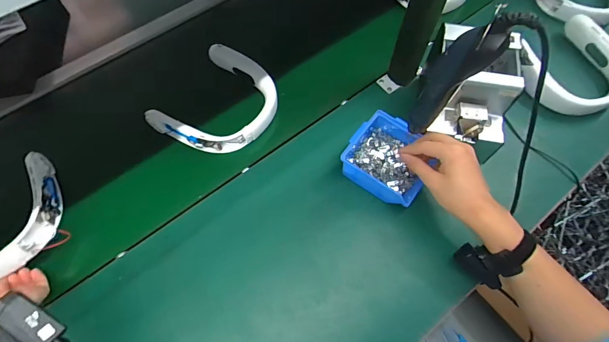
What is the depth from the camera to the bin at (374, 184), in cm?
59.6
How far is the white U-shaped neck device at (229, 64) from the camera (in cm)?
66.5
